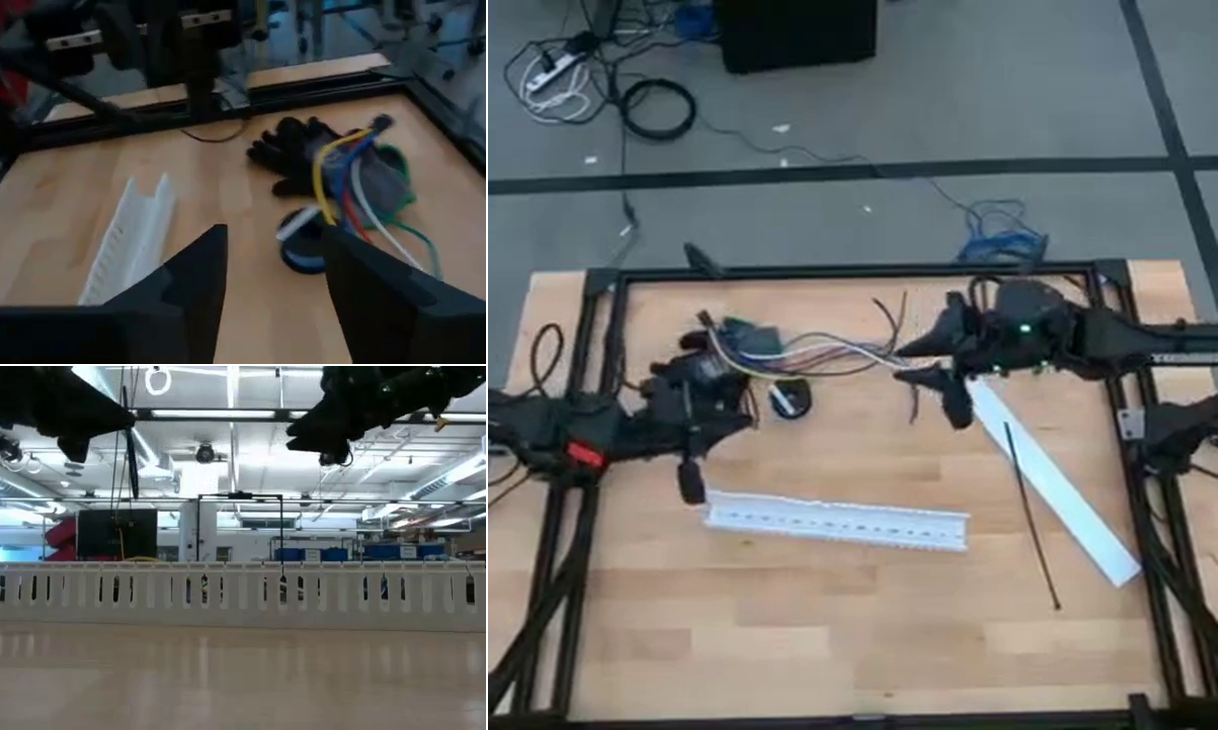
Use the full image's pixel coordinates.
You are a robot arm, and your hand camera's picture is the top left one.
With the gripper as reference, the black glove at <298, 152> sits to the right.
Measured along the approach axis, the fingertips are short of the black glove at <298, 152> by 36.4 cm.
